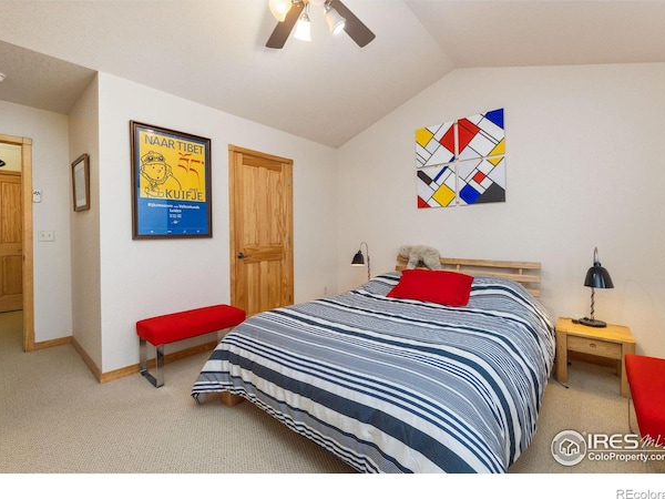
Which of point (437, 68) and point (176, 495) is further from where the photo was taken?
point (437, 68)

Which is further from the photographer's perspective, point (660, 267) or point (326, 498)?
point (660, 267)

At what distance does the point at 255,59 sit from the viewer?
257cm

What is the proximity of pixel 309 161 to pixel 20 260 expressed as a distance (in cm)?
481

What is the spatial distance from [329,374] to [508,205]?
2.59 m

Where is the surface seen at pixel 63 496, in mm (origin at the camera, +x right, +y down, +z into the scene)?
(-902, 828, 1025)

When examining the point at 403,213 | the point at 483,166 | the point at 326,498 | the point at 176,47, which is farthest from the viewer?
the point at 403,213

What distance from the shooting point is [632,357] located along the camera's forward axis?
180 cm

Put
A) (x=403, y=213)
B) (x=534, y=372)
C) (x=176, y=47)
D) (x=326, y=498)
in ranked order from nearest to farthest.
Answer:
(x=326, y=498) < (x=534, y=372) < (x=176, y=47) < (x=403, y=213)

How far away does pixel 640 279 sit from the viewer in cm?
246

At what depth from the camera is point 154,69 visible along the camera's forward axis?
246 centimetres

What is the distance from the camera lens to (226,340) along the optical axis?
1997mm

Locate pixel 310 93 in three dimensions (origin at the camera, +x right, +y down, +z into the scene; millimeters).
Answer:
(-223, -1613, 3158)

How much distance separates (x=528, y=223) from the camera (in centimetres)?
293

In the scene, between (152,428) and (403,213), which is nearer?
(152,428)

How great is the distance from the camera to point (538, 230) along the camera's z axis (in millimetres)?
2876

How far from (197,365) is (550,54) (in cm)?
410

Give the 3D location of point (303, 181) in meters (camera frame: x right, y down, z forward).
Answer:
(-0.39, -0.90, 4.02)

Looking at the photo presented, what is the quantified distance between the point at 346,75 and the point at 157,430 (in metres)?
3.25

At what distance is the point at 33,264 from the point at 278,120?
9.64 feet

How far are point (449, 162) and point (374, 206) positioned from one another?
1078 mm

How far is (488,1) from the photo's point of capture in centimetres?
211

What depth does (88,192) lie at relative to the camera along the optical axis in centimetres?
266
